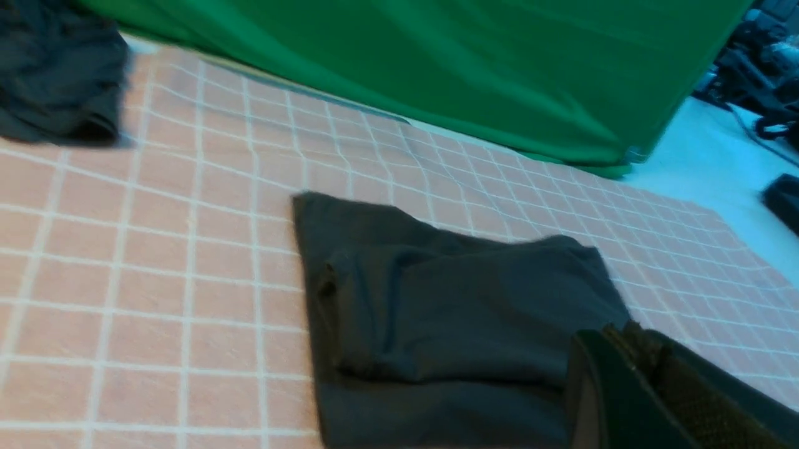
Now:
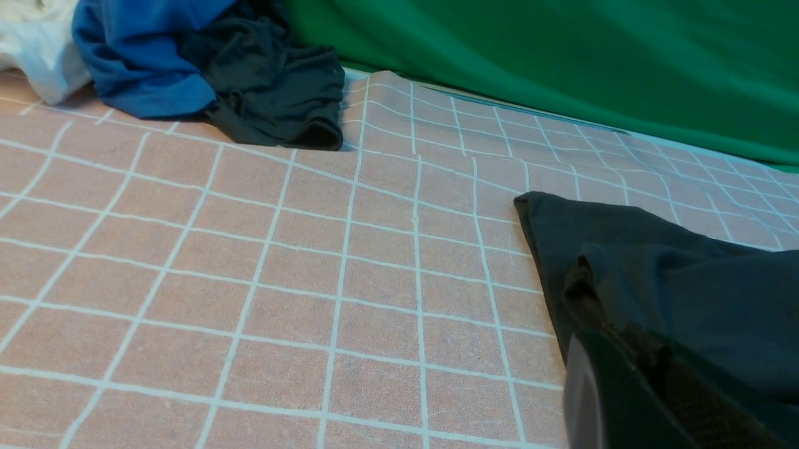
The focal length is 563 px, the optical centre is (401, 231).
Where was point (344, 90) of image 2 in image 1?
[127, 68]
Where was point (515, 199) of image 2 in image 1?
[292, 197]
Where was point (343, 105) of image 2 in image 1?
[125, 86]
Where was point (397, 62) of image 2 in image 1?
[188, 34]
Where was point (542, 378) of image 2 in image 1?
[290, 371]
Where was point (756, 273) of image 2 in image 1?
[470, 268]
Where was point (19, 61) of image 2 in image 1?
out of view
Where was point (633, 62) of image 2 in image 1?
[413, 59]
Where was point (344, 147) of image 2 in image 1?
[123, 140]
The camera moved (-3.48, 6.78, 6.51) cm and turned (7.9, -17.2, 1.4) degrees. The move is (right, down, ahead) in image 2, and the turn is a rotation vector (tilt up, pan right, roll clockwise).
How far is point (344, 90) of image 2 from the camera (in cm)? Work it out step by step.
In image 1: (127, 68)
Lens distortion: small
Without the rotation = (127, 68) rotated by (-7.9, 17.2, -1.4) degrees = (317, 165)
Parallax in y = 165 - 90 = 75 px
Pixels from centre = 165 - 231 = -66 px
Depth = (focal length * move down - pixels from centre * move ahead) / parallax = (563 * 6.78 - (-66) * 6.51) / 75 = (3817.14 - (-429.66)) / 75 = 4246.8 / 75 = 56.6 cm
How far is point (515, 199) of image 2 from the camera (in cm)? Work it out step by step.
In image 1: (292, 197)
Lens distortion: small
Without the rotation = (292, 197) rotated by (-7.9, 17.2, -1.4) degrees = (463, 276)
Parallax in y = 276 - 199 = 77 px
Pixels from centre = 276 - 231 = 45 px
Depth = (focal length * move down - pixels from centre * move ahead) / parallax = (563 * 6.78 - 45 * 6.51) / 77 = (3817.14 - 292.95) / 77 = 3524.19 / 77 = 45.8 cm
